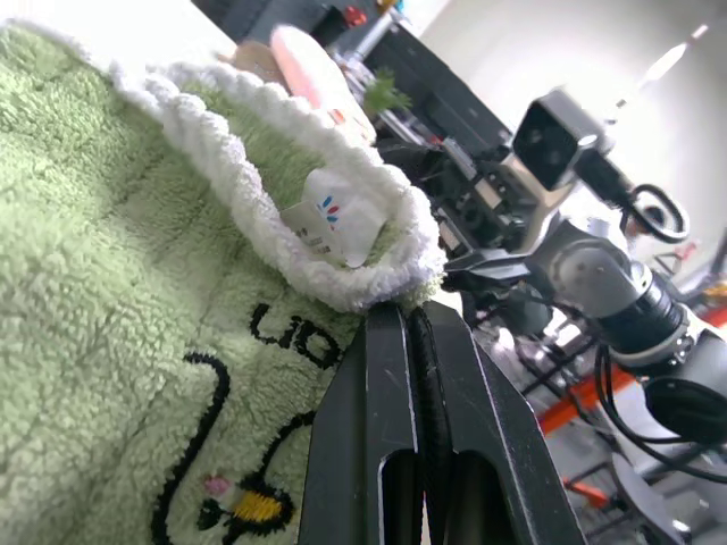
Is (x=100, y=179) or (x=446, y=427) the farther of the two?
(x=100, y=179)

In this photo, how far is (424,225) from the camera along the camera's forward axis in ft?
0.323

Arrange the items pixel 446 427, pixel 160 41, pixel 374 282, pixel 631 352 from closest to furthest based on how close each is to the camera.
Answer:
pixel 446 427
pixel 374 282
pixel 631 352
pixel 160 41

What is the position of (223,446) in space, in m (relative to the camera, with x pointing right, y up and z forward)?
(-0.027, -0.032, 0.083)

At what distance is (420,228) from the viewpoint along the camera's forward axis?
0.318 ft

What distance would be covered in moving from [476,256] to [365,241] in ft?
0.434

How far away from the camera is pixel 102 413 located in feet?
0.249

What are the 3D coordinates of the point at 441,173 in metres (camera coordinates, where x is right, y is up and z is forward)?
(0.047, 0.064, 0.278)

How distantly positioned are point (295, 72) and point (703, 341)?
0.485m

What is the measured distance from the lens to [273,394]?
0.090 m

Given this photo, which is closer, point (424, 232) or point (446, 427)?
point (446, 427)

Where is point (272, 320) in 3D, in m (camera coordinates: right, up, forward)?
(-0.021, -0.010, 0.100)

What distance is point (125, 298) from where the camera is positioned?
84mm

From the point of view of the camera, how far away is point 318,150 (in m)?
0.115

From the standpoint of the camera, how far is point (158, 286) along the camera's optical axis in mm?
92

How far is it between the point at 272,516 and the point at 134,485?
24mm

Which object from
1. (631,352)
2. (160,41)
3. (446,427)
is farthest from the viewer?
(160,41)

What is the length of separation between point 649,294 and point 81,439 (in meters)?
0.340

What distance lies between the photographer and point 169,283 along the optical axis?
0.095m

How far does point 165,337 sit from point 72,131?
0.185ft

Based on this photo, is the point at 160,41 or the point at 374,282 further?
the point at 160,41

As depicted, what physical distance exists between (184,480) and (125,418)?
15 millimetres

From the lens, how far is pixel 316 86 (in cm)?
52.1
